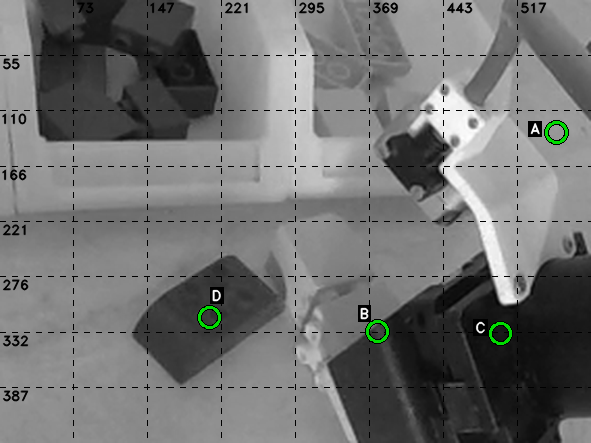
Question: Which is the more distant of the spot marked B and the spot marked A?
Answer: the spot marked A

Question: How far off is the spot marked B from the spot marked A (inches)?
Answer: 11.9 inches

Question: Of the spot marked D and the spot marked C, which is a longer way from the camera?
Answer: the spot marked D

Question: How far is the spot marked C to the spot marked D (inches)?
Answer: 5.1 inches

